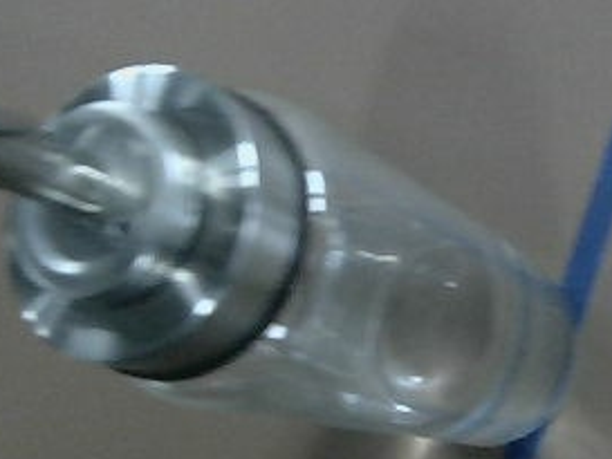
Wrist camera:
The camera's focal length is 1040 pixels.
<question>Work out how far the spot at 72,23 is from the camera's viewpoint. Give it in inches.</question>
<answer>About 16.7 in.</answer>
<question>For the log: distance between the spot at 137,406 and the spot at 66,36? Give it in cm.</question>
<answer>About 15.2 cm.</answer>
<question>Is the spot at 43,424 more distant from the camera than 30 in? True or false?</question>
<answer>False.</answer>
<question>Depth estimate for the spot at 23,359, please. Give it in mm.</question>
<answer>About 401 mm.</answer>
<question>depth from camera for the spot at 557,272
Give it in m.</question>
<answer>About 0.306 m.</answer>
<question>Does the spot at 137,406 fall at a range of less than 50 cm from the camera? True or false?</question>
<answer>True.</answer>
